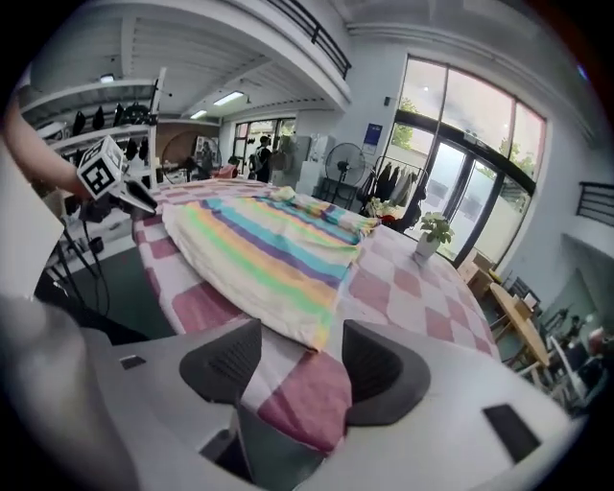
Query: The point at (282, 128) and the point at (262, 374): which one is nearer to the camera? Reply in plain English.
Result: The point at (282, 128) and the point at (262, 374) differ in depth, and the closer of them is the point at (262, 374).
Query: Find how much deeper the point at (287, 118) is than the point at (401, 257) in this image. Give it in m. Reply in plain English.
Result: Depth-wise, the point at (287, 118) exceeds the point at (401, 257) by 3.04 meters.
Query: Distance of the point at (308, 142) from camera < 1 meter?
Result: No.
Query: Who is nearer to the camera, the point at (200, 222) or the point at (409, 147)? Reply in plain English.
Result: The point at (200, 222) and the point at (409, 147) differ in depth, and the closer of them is the point at (200, 222).
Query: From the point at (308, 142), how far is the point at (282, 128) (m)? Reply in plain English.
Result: Going straight from the point at (308, 142) to the point at (282, 128) covers 1.72 meters.
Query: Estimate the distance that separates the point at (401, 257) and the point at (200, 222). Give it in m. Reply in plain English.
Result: The straight-line distance between the point at (401, 257) and the point at (200, 222) is 0.48 meters.
